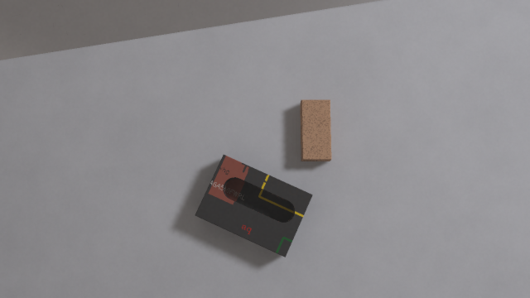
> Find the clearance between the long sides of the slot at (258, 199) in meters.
0.020 m.
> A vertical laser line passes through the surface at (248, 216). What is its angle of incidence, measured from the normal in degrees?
0 degrees.
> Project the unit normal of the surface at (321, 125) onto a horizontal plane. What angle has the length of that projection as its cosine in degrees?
90 degrees.
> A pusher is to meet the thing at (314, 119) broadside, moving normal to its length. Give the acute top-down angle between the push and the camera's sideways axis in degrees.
1 degree.
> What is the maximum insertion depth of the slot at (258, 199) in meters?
0.020 m.
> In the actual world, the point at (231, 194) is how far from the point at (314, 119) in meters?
0.102 m.
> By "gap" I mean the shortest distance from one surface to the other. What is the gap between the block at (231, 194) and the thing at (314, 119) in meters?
0.025 m.
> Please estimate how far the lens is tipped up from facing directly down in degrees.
7 degrees.
